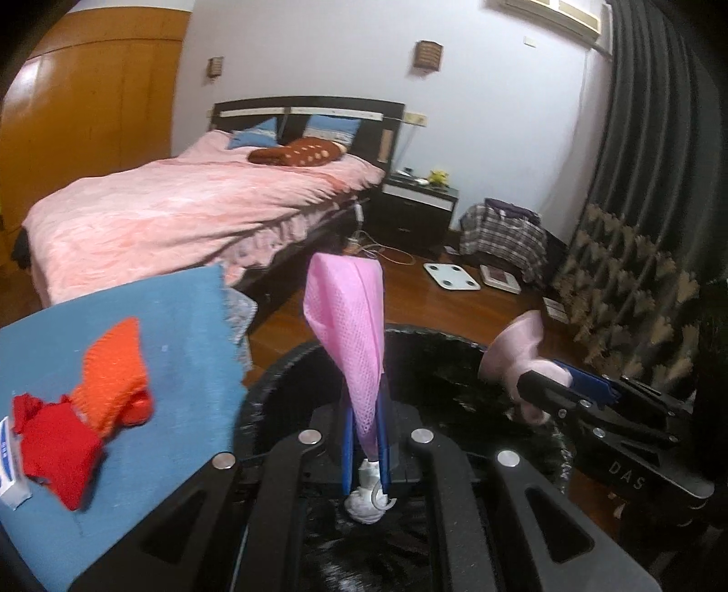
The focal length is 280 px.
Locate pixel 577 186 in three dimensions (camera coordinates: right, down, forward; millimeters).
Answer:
(1594, -929, 1481)

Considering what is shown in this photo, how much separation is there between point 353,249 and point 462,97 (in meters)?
1.400

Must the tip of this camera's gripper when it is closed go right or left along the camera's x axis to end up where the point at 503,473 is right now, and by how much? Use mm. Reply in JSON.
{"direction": "right", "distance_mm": 37}

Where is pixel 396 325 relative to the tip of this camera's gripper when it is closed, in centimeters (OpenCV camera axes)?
(4.3, -1.5, 23.9)

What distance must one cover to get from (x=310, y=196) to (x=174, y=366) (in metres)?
1.010

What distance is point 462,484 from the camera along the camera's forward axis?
0.186ft

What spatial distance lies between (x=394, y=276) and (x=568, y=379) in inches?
56.45

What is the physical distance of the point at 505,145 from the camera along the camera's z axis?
1.553 metres

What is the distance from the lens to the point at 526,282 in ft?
5.749

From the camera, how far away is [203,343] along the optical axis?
0.310 m

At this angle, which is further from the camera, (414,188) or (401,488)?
(414,188)

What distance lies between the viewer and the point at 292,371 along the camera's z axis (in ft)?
0.933

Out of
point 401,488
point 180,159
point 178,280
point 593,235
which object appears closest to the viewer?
point 401,488

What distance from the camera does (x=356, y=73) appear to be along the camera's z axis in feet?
5.176

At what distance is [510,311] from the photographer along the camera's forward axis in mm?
1463

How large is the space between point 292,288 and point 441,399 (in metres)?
0.993

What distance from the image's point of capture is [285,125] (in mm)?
1877

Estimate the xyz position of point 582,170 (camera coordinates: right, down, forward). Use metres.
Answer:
(1.632, -1.046, 1.404)

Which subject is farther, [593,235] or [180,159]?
[180,159]

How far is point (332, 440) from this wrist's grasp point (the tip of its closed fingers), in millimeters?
53

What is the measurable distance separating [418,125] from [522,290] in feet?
4.601

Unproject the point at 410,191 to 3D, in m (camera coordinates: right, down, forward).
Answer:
(0.291, -0.752, 1.639)

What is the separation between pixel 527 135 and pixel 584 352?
1.514 metres

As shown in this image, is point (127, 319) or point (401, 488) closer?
point (401, 488)

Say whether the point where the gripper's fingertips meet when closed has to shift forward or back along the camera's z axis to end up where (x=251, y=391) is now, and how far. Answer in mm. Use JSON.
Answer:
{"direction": "forward", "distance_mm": 113}

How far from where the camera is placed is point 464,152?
5.539ft

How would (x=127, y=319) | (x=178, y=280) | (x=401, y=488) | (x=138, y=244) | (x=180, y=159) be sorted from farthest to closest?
(x=180, y=159), (x=138, y=244), (x=178, y=280), (x=127, y=319), (x=401, y=488)
